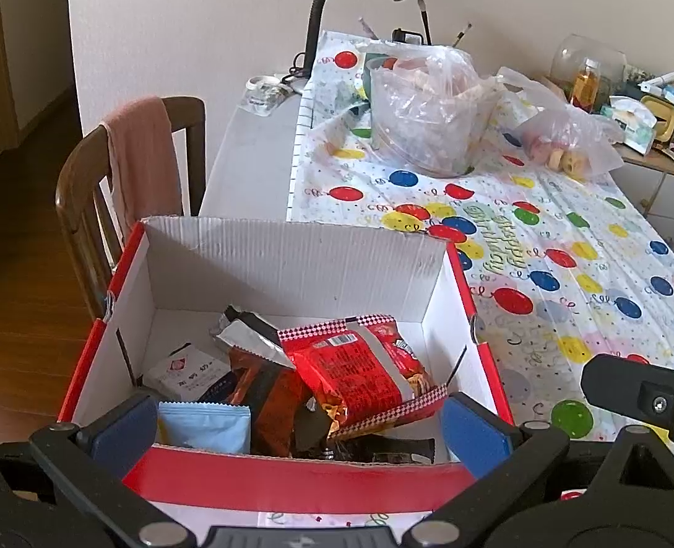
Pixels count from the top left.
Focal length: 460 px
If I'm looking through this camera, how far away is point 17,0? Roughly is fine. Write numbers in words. One thousand six hundred eighty-five millimetres.
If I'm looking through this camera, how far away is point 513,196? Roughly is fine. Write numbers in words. Six hundred seventy-one millimetres.
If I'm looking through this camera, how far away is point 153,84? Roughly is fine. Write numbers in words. One thousand one millimetres.
